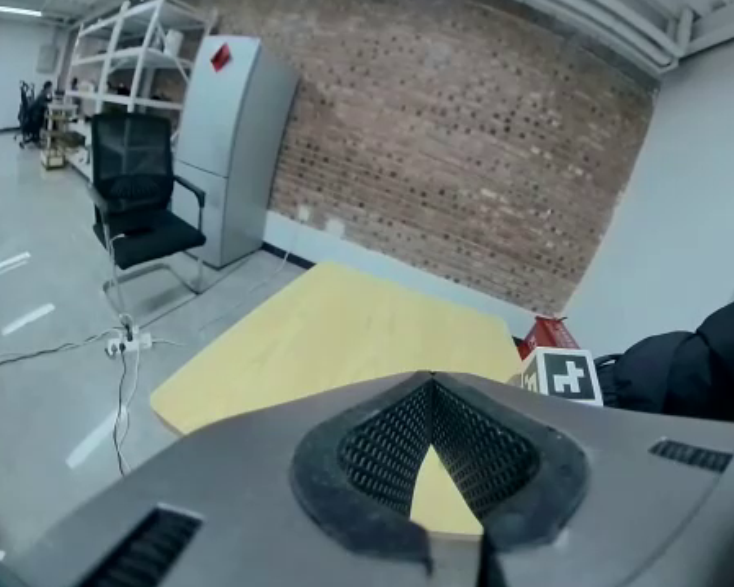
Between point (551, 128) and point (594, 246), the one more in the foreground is point (551, 128).
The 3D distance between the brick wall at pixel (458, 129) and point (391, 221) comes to 79 centimeters.
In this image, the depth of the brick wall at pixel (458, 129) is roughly 131 centimeters.
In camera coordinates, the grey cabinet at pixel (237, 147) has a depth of 131 centimeters.
